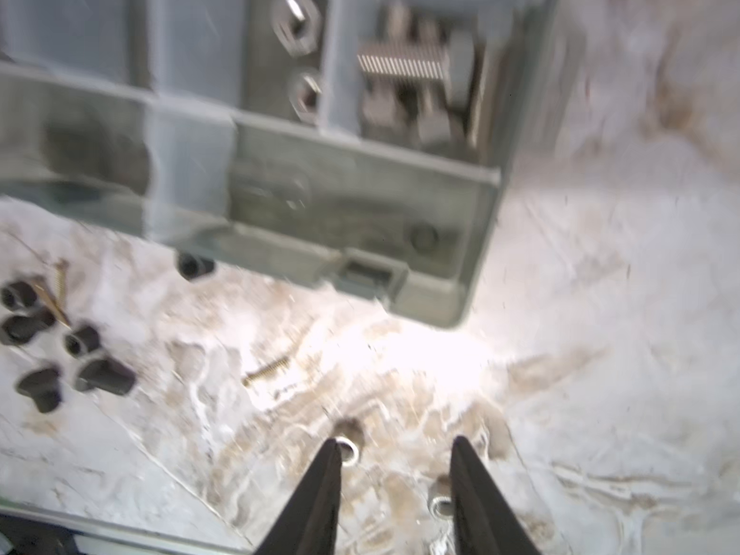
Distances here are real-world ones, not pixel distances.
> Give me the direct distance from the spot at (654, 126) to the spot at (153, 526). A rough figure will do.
Roughly 48 cm.
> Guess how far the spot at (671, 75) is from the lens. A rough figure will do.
Roughly 14 cm.
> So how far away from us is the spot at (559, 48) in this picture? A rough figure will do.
Roughly 14 cm.
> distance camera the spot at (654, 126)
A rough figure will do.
Roughly 14 cm.
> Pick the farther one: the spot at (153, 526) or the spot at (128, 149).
The spot at (153, 526).
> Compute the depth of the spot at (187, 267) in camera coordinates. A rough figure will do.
Roughly 22 cm.
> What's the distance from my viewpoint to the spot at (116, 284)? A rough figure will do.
Roughly 25 cm.
